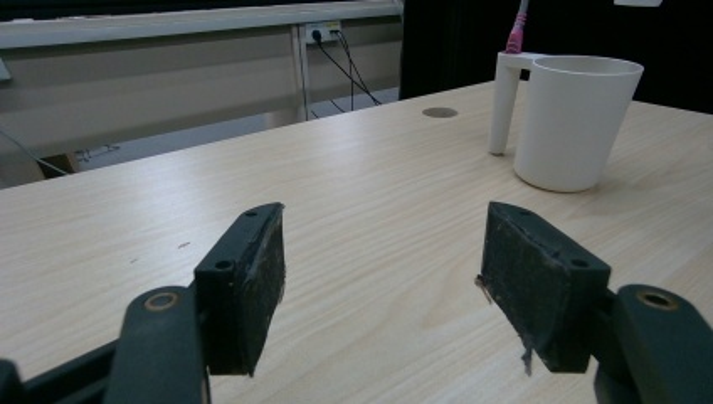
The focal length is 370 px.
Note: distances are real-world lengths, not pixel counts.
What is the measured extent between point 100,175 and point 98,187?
30 millimetres

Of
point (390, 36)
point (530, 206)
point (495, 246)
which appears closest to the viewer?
point (495, 246)

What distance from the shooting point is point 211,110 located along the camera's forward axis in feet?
4.75

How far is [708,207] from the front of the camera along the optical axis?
27.6cm

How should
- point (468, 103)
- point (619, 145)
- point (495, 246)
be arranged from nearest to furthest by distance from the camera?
1. point (495, 246)
2. point (619, 145)
3. point (468, 103)

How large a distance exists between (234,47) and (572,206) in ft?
4.65

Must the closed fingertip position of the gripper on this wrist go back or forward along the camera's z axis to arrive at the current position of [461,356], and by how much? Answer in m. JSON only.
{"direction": "forward", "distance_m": 0.060}

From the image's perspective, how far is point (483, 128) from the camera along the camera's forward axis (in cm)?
44.4

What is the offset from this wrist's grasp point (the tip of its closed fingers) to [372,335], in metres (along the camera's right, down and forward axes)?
(-0.001, 0.060, 0.072)

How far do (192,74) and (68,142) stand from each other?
479mm

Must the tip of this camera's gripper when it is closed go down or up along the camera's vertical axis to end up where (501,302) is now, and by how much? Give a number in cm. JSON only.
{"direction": "down", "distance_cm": 1.9}

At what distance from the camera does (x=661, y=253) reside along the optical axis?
9.14 inches

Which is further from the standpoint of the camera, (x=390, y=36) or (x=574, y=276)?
(x=390, y=36)

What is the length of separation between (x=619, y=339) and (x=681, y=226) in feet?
0.88

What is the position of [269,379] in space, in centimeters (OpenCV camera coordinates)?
(-3.9, 8.1, 16.6)

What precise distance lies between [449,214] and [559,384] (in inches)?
5.58

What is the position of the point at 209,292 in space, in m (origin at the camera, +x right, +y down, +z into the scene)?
(-0.028, 0.017, 0.069)

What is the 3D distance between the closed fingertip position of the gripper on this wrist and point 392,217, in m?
0.17

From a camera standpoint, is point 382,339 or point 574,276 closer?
point 574,276

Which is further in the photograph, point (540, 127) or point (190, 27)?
point (190, 27)

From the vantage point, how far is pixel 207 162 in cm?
38.4

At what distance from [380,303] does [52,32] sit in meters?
1.41

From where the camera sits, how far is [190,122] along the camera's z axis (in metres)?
1.43

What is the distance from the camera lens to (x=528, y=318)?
82 millimetres

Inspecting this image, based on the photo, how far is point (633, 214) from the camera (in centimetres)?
27.2

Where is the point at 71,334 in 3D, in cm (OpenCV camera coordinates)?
(-15.1, 7.0, 19.2)

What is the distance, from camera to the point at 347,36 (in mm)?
1586
